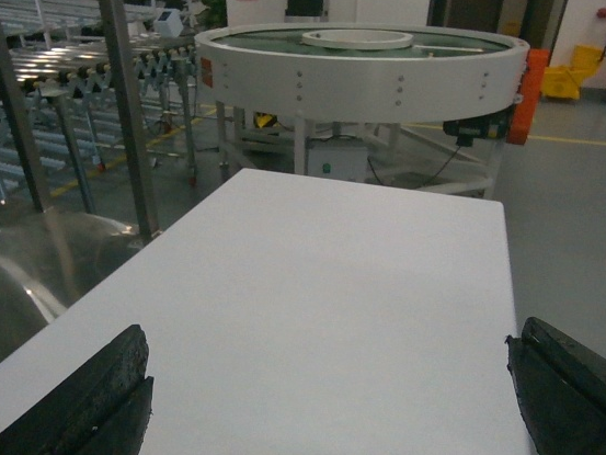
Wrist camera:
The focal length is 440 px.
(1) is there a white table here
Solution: yep
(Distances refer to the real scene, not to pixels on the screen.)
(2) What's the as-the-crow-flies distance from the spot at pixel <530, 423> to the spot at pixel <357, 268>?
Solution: Straight line: 19.5 in.
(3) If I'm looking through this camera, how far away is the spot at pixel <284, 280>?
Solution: It's roughly 22.5 in from the lens.
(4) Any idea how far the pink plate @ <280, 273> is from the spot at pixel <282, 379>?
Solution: I don't see the pink plate anywhere in the frame.
